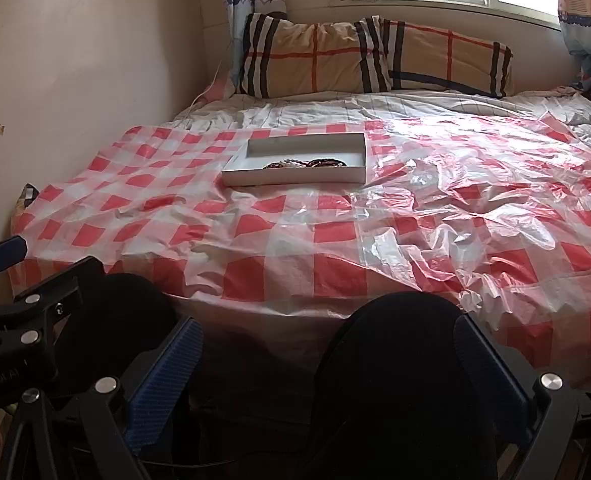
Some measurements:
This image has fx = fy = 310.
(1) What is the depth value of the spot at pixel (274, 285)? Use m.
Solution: Around 0.343 m
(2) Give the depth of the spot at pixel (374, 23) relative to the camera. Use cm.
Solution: Around 105.9 cm
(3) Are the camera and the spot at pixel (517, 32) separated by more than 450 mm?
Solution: Yep
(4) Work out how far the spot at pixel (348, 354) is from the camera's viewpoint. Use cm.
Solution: Around 23.3 cm
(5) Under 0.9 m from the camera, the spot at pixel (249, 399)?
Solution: Yep
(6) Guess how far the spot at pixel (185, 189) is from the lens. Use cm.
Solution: Around 60.2 cm
